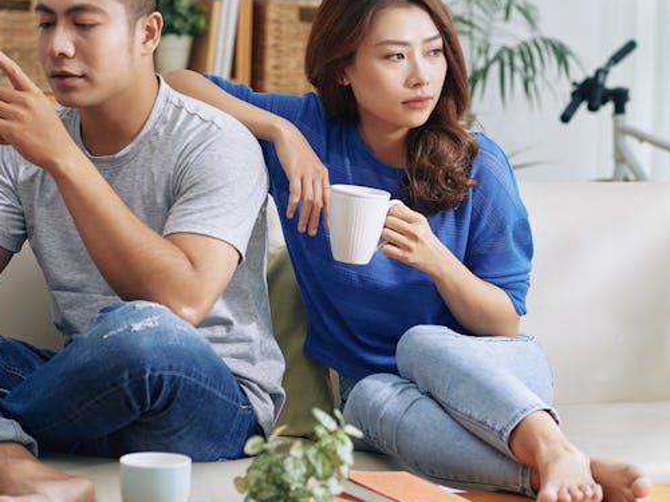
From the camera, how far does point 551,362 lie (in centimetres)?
248

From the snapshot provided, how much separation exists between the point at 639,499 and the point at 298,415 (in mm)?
739

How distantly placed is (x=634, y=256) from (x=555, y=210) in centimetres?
16

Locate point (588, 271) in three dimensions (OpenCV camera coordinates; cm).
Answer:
(45, 4, 253)

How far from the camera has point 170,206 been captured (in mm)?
2046

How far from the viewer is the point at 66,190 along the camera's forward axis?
1.85 metres

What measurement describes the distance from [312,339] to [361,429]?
24 centimetres

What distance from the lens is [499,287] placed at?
2.17m

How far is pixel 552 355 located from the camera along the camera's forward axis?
2481mm

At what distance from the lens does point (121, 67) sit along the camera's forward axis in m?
2.02

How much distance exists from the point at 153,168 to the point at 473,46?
9.65ft

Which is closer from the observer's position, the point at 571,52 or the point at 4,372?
the point at 4,372

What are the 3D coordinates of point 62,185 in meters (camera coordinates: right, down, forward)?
(-0.35, -0.09, 1.85)

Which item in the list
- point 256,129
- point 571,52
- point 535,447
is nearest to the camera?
point 535,447

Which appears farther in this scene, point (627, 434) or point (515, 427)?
point (627, 434)

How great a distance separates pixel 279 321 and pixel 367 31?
49 centimetres

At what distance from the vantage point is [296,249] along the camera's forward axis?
2244 millimetres

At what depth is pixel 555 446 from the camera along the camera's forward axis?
176 cm

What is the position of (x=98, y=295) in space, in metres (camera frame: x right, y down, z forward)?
(-0.34, 0.06, 2.06)

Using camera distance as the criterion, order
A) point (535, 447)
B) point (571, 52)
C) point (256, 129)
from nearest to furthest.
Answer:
1. point (535, 447)
2. point (256, 129)
3. point (571, 52)

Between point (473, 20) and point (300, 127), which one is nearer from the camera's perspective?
point (300, 127)

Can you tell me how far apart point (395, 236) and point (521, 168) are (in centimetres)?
296

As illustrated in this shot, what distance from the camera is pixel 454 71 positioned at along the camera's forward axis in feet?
7.27
